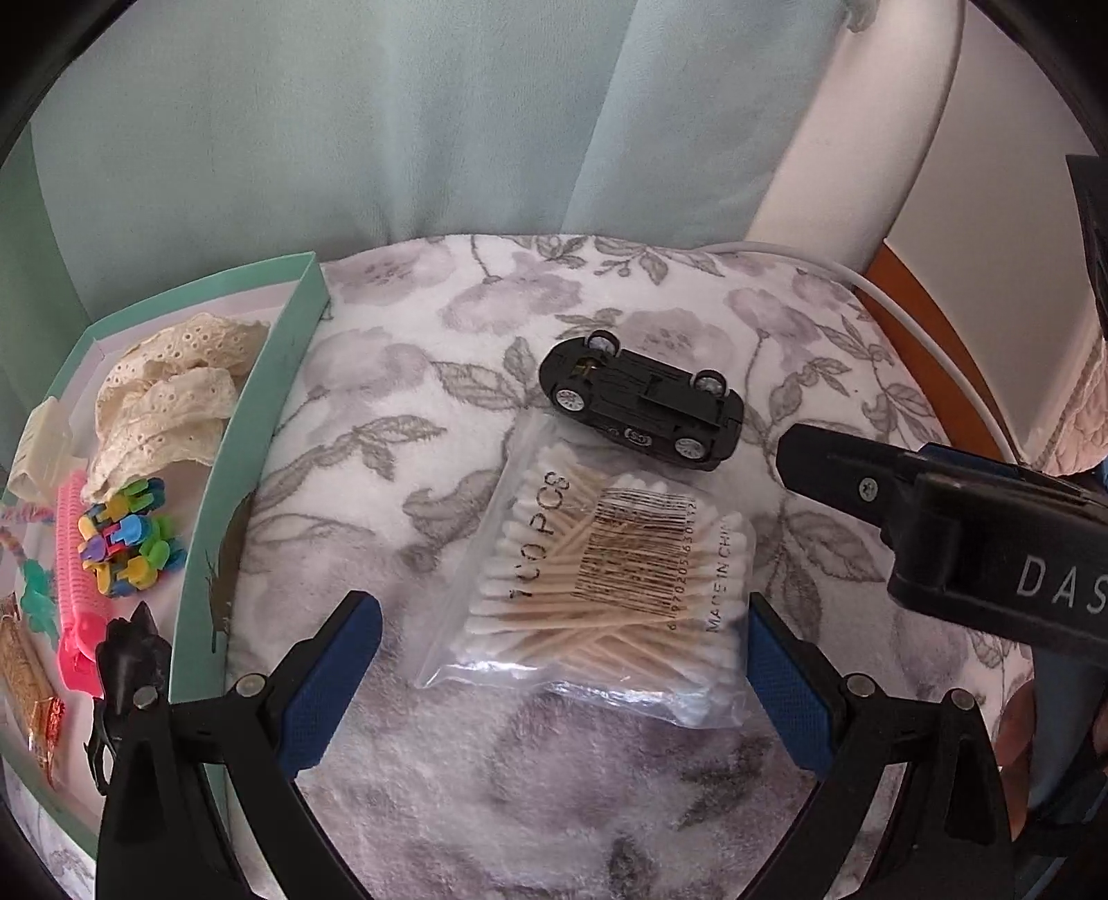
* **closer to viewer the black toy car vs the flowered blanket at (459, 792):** the flowered blanket
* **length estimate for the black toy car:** 0.077 metres
